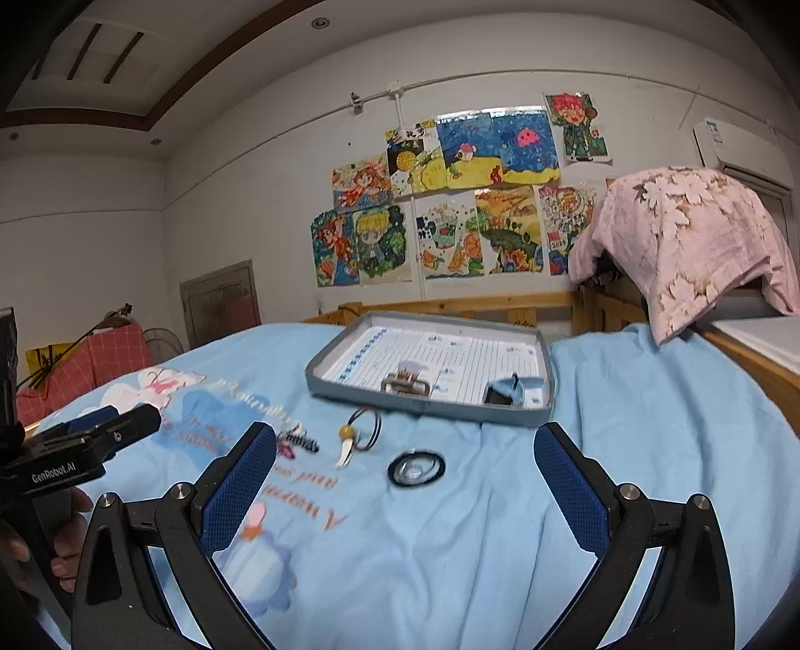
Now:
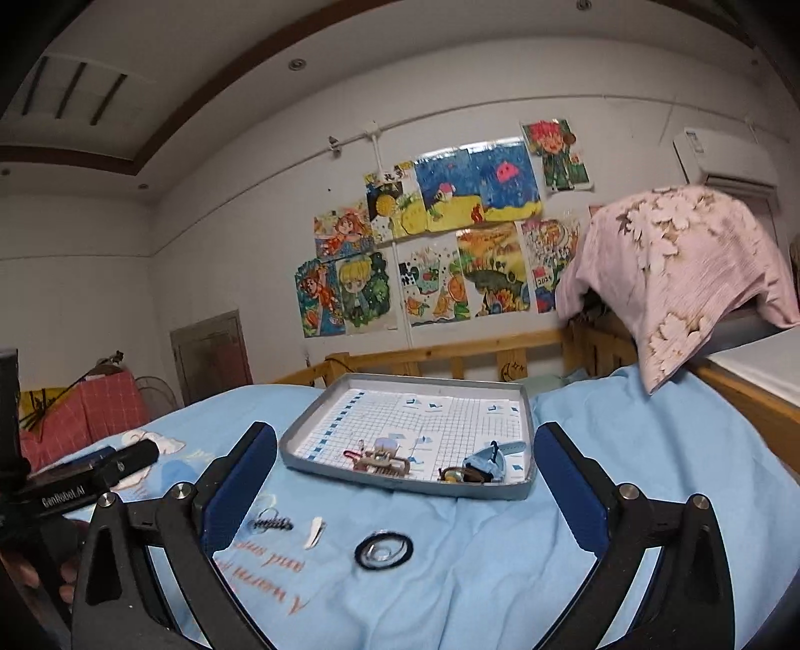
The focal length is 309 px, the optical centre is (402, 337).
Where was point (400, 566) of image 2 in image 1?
[434, 483]
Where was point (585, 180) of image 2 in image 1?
[604, 154]
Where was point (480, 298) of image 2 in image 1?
[494, 256]
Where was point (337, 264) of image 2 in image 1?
[354, 215]
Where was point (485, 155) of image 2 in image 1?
[507, 120]
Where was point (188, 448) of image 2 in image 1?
[210, 379]
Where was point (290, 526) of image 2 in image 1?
[317, 450]
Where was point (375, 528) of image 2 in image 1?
[406, 447]
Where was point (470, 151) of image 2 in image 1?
[492, 115]
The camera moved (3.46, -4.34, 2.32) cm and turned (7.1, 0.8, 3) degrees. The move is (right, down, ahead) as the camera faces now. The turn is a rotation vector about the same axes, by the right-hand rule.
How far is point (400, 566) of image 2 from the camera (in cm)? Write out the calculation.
Same point in image 1: (434, 483)
Lens distortion: too large to triangulate
Depth ~ 22.1 cm
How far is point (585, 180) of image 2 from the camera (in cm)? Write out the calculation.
Same point in image 1: (604, 154)
Lens distortion: too large to triangulate
Depth ~ 98.6 cm
